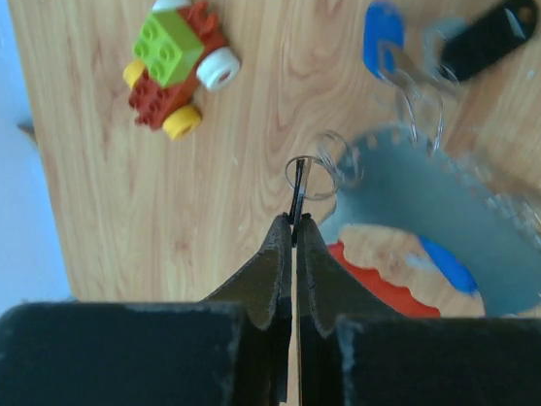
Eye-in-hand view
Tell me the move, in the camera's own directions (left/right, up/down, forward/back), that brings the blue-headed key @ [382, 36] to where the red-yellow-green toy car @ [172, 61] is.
left: 11.7 cm, down: 0.4 cm, forward: 3.3 cm
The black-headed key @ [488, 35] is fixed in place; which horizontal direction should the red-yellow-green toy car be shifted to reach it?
right
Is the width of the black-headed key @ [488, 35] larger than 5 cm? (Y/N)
N
